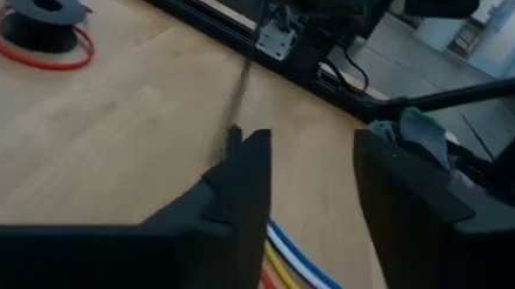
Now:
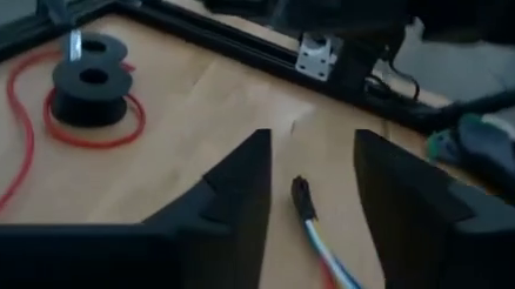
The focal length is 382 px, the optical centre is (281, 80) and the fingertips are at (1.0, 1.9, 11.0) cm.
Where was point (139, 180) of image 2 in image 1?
[74, 101]
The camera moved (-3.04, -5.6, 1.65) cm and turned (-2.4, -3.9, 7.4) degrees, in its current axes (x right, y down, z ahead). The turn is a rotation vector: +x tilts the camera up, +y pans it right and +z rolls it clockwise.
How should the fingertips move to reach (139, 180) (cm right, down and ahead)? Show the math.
Match in image 1: (74, 101)
Lens distortion: small
Corrected for the turn = (74, 101) rotated by (2.4, 3.9, -7.4) degrees = (110, 108)
Parallax in y = 108 − 180 = -72 px
Pixels from centre = 108 − 80 = 28 px
Depth = (focal length × move down − pixels from centre × move ahead) ÷ parallax = (382 × (-5.6) − 28 × 1.65) ÷ (-72) = (-2139.2 − 46.2) ÷ (-72) = -2185.4 ÷ (-72) = 30.4 cm
Right of the camera = (x − centre x) × depth ÷ focal length = (139 − 281) × 30.4 ÷ 382 = -11.3 cm
Down from the camera = (y − centre y) × depth ÷ focal length = (180 − 80) × 30.4 ÷ 382 = 8.0 cm
From the fingertips = (right, down, depth) − fingertips = (-11.3, 8.0, 30.4) − (1.0, 1.9, 11.0) = (-12.3, 6.1, 19.4) cm
Between the fingers? no
